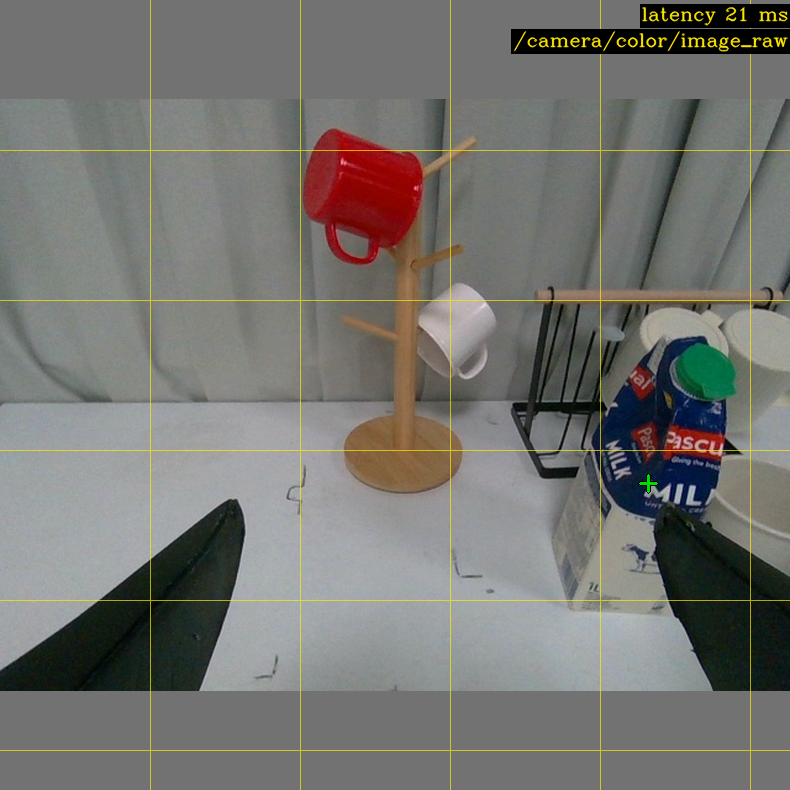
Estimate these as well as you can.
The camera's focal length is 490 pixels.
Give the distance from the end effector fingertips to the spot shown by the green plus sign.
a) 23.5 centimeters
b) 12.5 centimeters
a
